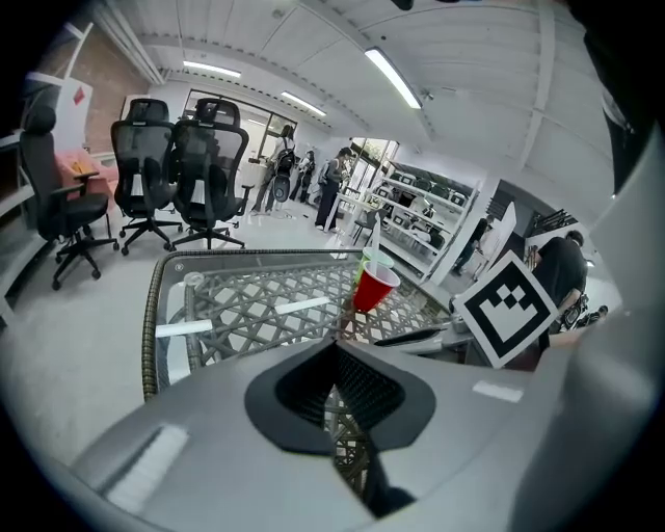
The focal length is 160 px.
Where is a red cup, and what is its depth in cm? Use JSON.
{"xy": [372, 287], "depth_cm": 26.0}
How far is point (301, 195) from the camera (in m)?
4.57
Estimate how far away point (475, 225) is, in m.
2.22
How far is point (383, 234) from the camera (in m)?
3.73
